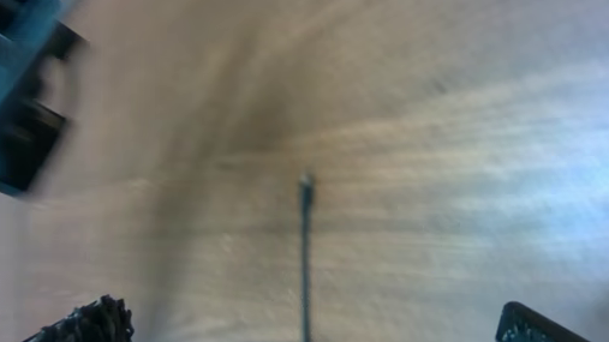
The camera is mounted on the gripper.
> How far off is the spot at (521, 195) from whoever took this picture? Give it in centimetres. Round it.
around 22 cm
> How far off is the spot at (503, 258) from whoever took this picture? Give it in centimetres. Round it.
around 22 cm
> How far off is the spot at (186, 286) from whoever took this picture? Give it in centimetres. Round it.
around 43 cm
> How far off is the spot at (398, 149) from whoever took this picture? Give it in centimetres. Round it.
around 27 cm
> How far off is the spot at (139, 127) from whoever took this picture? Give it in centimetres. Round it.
around 54 cm
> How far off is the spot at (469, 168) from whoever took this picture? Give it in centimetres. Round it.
around 24 cm
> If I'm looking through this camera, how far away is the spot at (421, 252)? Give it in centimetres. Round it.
around 26 cm
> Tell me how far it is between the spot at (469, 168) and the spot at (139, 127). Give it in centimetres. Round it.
around 45 cm
